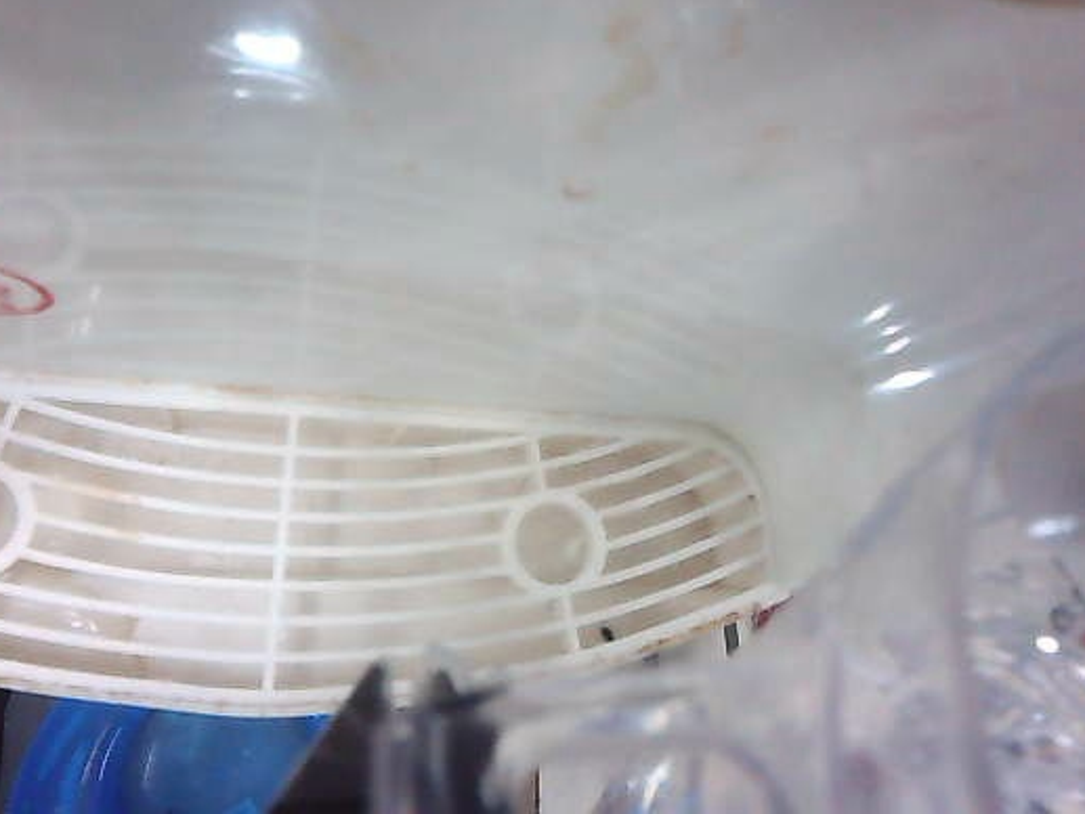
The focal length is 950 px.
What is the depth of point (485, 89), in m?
0.10
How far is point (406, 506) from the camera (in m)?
0.21
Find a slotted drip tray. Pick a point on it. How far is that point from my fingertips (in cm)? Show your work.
Where the fingertips would meet: at (399, 695), depth ≈ 9.5 cm
Slotted drip tray: at (286, 542), depth ≈ 20.3 cm
Ahead = object depth − fingertip depth = 20.3 − 9.5 = 10.8 cm
Right of the fingertips ≈ -3.5 cm
Down from the fingertips ≈ 1.1 cm
Straight-line distance = √(ahead² + right² + down²) = √(10.8² + (-3.5)² + 1.1²) = 11.4 cm
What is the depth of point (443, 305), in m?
0.16
